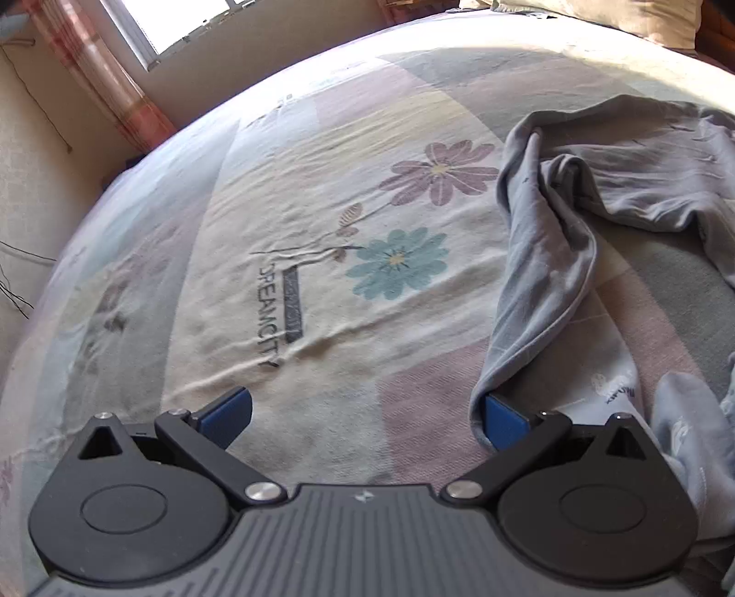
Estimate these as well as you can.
<question>Depth reading at point column 313, row 116, in cm? Number only.</question>
<answer>47</answer>
<question>Identify whichever of point column 502, row 42 and point column 649, row 357 lies farther from the camera.</question>
<answer>point column 502, row 42</answer>
<question>In this picture, how far from the camera is point column 581, row 371, in cm? Number only.</question>
<answer>14</answer>
